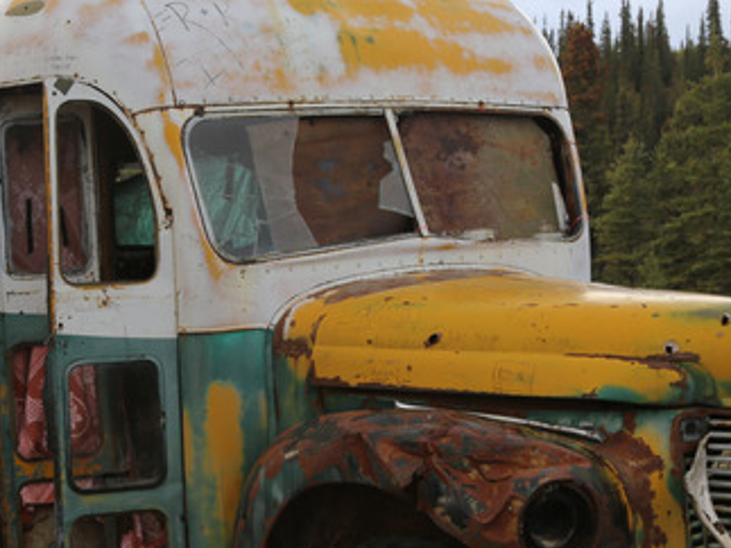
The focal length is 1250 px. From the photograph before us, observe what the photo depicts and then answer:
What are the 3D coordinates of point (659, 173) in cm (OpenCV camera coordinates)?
(1050, -362, 4666)

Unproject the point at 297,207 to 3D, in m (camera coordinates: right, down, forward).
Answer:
(-0.24, -0.23, 4.37)

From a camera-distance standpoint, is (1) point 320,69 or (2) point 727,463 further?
(1) point 320,69

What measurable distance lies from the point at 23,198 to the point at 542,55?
217 centimetres

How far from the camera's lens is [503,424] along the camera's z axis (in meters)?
3.50

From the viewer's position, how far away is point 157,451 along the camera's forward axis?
14.6ft

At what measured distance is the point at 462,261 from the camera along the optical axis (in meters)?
4.57

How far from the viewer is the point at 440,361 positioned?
373 centimetres

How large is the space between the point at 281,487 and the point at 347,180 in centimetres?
119

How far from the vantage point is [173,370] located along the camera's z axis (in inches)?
170

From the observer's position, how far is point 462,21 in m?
5.00

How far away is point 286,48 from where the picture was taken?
449 centimetres

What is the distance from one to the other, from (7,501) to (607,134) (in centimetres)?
6162

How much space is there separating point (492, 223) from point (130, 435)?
1559 mm

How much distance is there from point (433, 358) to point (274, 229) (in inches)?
34.5

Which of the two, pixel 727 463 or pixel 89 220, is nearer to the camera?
pixel 727 463

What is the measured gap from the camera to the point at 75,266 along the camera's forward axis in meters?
4.46

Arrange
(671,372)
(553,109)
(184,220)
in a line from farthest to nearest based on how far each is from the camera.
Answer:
(553,109), (184,220), (671,372)

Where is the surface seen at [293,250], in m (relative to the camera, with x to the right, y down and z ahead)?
(-0.25, -0.08, 4.33)

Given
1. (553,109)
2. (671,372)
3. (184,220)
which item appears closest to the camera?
(671,372)

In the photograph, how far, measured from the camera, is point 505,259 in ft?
15.5

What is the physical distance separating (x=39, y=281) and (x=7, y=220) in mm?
272
